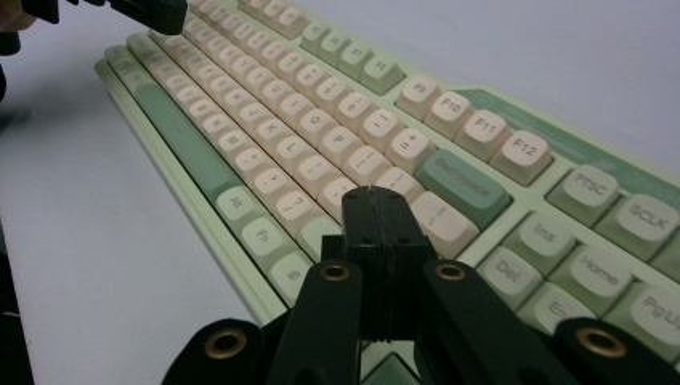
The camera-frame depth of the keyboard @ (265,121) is 18.7 cm.
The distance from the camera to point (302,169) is 16.2 cm.
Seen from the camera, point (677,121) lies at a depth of 18.2 cm.
